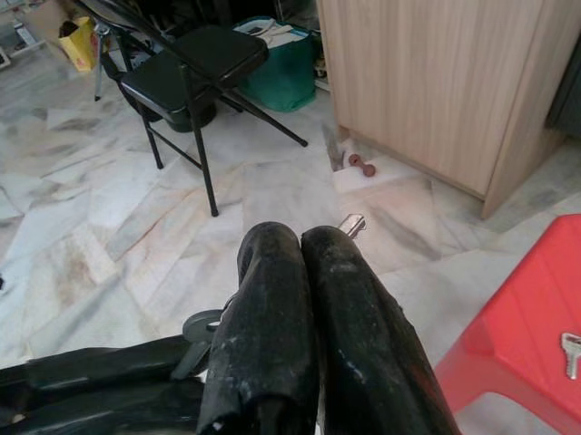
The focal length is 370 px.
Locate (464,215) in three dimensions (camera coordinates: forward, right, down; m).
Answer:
(1.067, 0.510, 0.007)

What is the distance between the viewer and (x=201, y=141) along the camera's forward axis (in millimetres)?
1125

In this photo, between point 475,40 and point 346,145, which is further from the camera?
point 346,145

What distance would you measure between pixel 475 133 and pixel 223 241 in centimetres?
80.1

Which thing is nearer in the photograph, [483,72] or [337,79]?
[483,72]

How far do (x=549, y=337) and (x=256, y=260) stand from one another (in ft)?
1.582

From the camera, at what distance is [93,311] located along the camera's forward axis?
1.183m

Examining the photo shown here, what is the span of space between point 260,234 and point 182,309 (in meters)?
1.092

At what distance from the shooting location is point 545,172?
110.1cm

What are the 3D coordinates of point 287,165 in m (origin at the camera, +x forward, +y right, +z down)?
(1.369, -0.011, -0.178)

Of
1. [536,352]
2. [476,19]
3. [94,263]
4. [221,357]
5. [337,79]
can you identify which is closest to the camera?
[221,357]

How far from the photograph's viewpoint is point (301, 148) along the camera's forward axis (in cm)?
141.4

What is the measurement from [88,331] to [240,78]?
92.0 centimetres

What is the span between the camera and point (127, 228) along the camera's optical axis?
1389mm

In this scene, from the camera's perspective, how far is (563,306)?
0.439 m

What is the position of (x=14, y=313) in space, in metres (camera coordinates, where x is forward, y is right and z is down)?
(1.249, -0.942, 0.344)

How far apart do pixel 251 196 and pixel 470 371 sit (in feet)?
3.157

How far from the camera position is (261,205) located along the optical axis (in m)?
1.273

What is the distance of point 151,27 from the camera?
2.981 ft

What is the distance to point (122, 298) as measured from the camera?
1.186 metres

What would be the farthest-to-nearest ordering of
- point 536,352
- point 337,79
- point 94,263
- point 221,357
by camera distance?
point 94,263 → point 337,79 → point 536,352 → point 221,357

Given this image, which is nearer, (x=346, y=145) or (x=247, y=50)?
(x=247, y=50)

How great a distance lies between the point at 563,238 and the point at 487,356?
206mm
